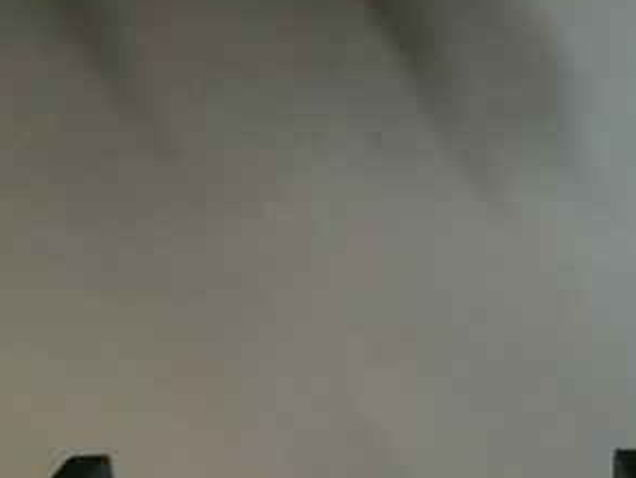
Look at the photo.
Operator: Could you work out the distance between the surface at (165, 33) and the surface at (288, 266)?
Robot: about 8.5 centimeters
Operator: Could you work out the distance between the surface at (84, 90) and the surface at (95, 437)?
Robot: about 13.2 centimeters
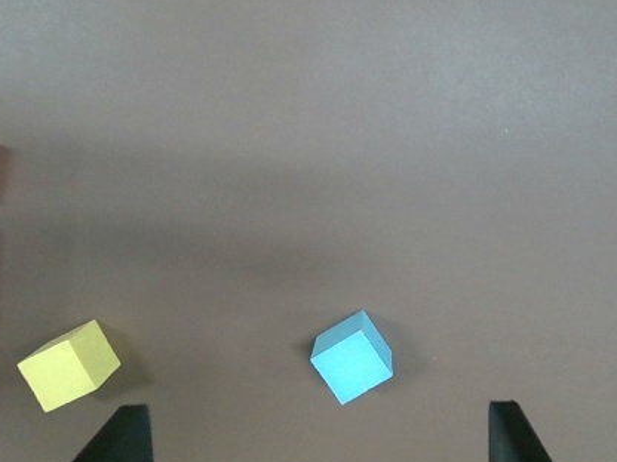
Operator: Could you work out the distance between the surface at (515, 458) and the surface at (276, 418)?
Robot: about 57.4 centimeters
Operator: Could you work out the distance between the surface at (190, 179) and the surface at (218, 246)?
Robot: about 7.7 centimeters
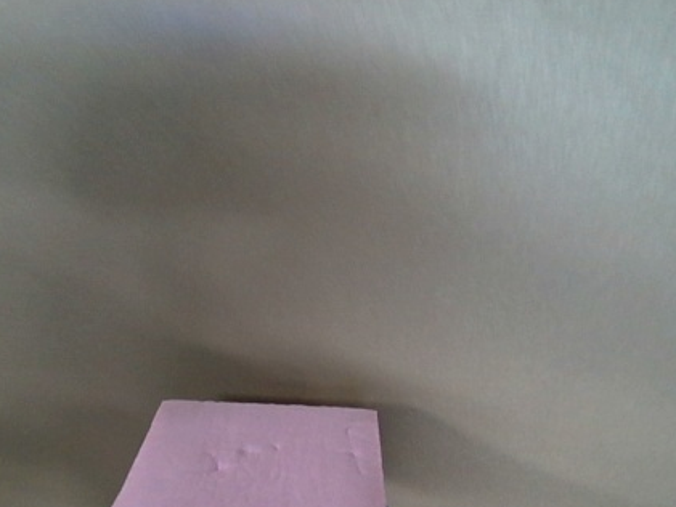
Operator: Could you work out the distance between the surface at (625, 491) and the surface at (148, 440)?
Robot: about 13.2 centimeters
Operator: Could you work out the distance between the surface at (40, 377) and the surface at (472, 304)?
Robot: about 12.6 centimeters
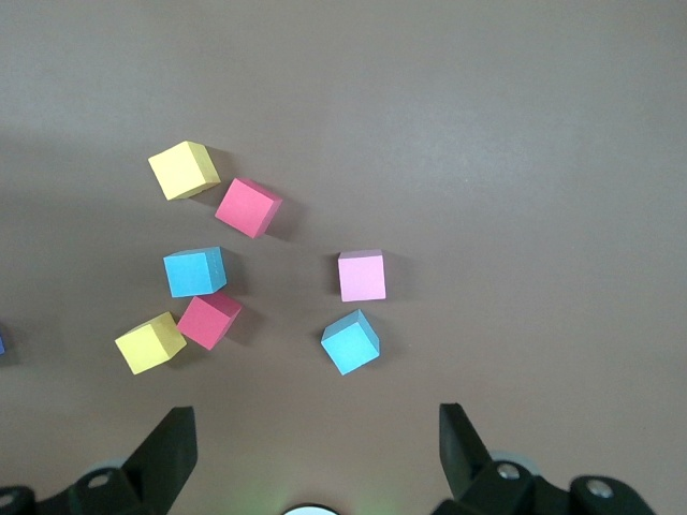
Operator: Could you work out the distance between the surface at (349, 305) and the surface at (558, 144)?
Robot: about 37.1 centimeters
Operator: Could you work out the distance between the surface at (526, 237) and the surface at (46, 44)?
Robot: about 73.6 centimeters
